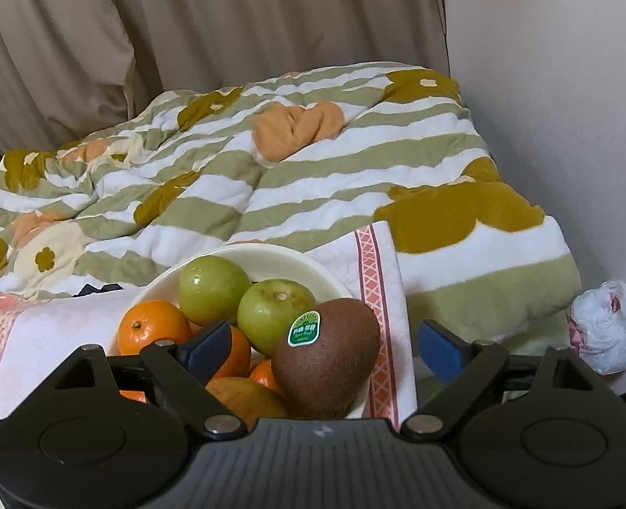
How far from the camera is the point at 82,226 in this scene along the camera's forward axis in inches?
28.15

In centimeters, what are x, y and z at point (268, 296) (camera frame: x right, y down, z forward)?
(-2.7, 2.6, 21.0)

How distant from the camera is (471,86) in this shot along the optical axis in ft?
2.952

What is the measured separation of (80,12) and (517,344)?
1548 millimetres

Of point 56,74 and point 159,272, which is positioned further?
point 56,74

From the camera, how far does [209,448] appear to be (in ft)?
0.167

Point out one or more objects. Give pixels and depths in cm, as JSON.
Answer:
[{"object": "crumpled white plastic bag", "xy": [606, 324], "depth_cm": 40.6}, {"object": "stickered kiwi", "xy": [327, 356], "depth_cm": 16.1}]

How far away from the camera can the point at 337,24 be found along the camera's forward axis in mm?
1059

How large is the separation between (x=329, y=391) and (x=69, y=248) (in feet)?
2.693

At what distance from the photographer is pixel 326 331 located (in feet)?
0.545

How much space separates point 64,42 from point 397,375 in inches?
59.11

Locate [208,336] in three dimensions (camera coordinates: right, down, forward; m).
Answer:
(-0.036, 0.028, 0.114)

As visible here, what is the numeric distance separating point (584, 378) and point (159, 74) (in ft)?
4.826

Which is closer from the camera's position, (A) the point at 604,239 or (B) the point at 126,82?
(A) the point at 604,239

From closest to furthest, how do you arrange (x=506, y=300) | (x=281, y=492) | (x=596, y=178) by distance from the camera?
(x=281, y=492), (x=506, y=300), (x=596, y=178)

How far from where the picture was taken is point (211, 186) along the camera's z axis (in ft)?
2.141

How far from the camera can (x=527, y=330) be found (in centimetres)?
40.1

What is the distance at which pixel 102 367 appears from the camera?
0.074m
